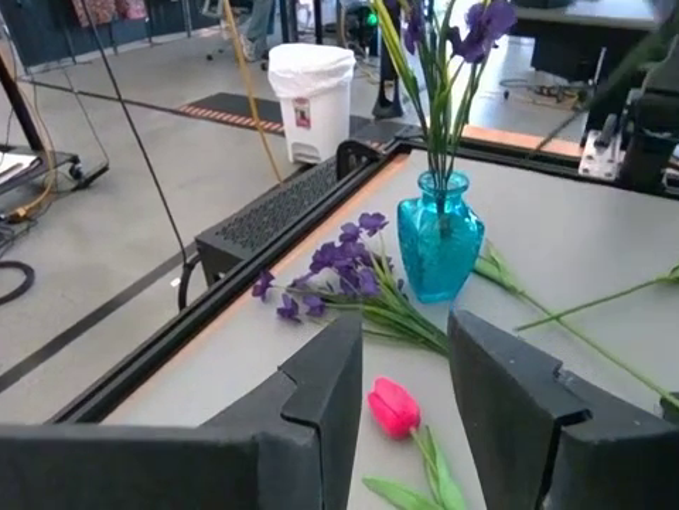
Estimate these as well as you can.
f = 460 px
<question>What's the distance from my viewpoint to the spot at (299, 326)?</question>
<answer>about 0.444 m</answer>
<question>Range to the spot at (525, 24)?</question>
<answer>about 1.125 m</answer>
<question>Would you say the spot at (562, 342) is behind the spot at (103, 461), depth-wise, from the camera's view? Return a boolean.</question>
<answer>true</answer>
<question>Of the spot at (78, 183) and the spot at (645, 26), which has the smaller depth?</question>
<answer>the spot at (645, 26)</answer>
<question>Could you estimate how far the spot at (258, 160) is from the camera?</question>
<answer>about 2.803 m</answer>
